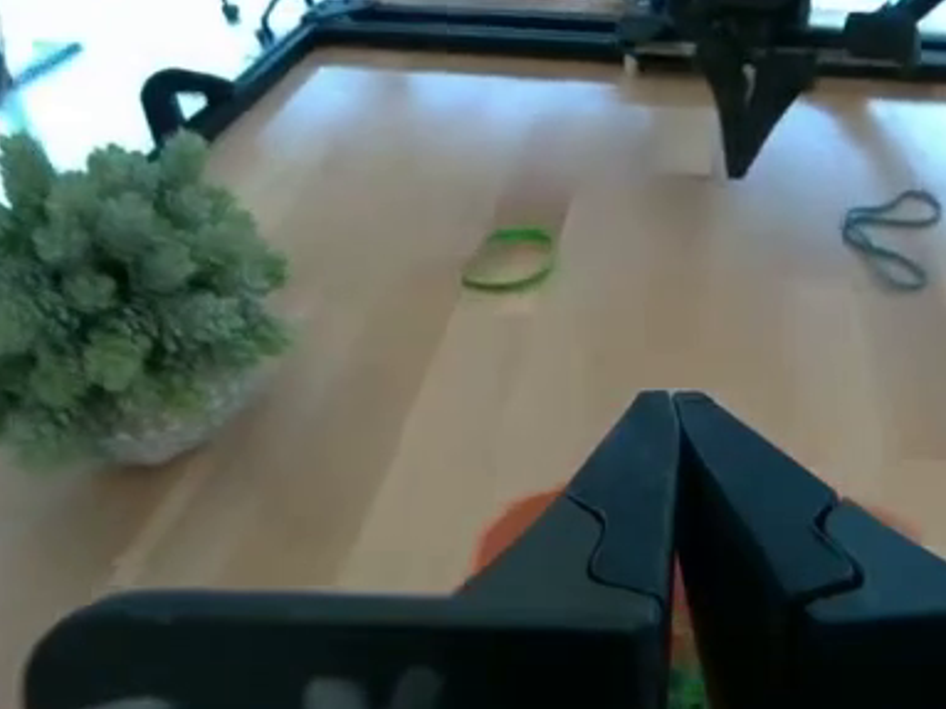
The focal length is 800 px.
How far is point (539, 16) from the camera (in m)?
0.79
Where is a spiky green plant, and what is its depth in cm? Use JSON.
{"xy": [85, 314], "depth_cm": 29.5}
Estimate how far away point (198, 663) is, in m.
0.04
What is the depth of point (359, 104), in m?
0.67
